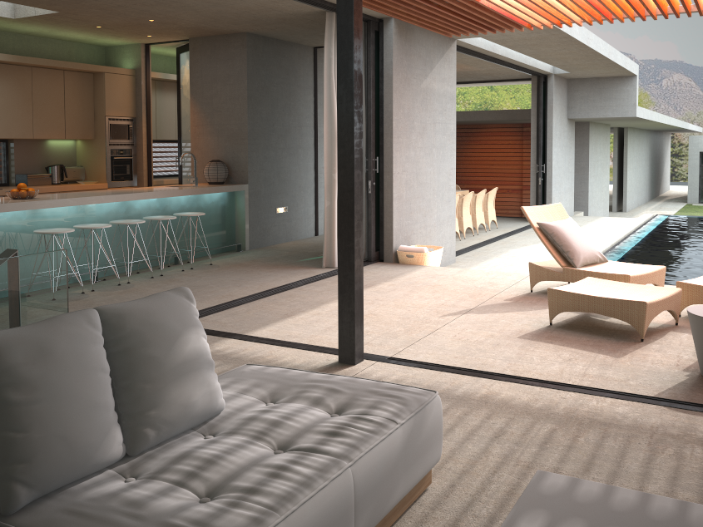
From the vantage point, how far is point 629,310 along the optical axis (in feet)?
18.0

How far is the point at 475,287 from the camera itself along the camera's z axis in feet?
24.6

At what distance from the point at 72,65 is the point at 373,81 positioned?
4.15 meters

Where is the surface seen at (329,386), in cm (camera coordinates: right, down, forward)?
(-9, 50, 310)

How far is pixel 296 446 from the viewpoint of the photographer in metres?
2.53

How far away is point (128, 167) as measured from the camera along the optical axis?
10.7 metres

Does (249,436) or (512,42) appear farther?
(512,42)

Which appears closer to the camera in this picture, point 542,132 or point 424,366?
point 424,366

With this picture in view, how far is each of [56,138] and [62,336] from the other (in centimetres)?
836

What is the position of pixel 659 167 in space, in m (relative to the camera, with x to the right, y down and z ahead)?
(14.46, -4.54, 34.88)

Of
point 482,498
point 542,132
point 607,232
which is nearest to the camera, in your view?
point 482,498

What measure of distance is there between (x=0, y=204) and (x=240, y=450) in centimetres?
510

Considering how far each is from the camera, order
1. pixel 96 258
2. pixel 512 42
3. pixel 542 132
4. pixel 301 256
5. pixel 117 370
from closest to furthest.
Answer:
pixel 117 370, pixel 96 258, pixel 301 256, pixel 512 42, pixel 542 132

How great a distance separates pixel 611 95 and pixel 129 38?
11.2 metres

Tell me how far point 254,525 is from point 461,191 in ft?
44.7

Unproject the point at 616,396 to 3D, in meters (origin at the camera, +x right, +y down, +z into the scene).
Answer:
(1.47, 0.73, 4.25)

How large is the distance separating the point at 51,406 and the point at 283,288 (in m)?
5.18

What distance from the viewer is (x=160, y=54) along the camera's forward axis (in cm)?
1177

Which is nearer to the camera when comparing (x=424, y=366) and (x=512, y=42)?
(x=424, y=366)

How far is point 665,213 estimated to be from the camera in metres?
25.8

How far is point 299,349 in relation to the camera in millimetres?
5157

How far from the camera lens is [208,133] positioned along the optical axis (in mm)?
10097

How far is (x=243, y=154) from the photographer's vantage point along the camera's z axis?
9.86 meters
